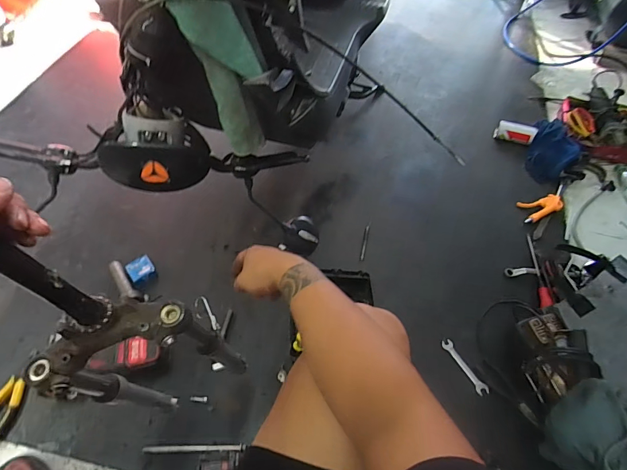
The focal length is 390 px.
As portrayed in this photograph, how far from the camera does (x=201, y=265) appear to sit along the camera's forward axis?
1.101 metres

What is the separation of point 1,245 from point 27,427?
758 mm

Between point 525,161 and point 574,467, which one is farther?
point 525,161

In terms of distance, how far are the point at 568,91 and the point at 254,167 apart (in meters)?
1.323

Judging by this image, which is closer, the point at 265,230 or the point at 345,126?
the point at 265,230

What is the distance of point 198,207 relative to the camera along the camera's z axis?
1179 mm

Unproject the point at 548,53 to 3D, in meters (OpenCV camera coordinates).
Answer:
(0.990, -0.767, 1.608)

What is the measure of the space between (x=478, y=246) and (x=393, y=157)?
431 millimetres

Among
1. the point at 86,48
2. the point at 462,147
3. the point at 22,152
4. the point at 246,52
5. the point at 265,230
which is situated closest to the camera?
the point at 246,52

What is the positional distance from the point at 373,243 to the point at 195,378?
62.0 cm

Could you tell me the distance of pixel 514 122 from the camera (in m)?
1.301

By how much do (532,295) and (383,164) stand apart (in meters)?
0.617

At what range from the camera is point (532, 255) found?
1.056m

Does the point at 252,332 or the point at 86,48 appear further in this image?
the point at 86,48

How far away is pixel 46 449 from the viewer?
851 mm

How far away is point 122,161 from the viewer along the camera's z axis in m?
0.895

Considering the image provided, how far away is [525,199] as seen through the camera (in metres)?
1.175

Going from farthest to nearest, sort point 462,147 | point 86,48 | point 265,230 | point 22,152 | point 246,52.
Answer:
point 86,48 > point 462,147 > point 265,230 > point 22,152 > point 246,52

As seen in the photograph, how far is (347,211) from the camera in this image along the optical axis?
1209 millimetres

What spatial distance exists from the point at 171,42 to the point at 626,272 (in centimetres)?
111.4

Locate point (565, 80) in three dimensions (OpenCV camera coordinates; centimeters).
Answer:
(102.2, -62.5, 153.6)

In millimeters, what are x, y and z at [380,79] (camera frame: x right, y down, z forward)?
(276, -637, 1604)

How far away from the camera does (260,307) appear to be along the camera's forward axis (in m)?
0.995
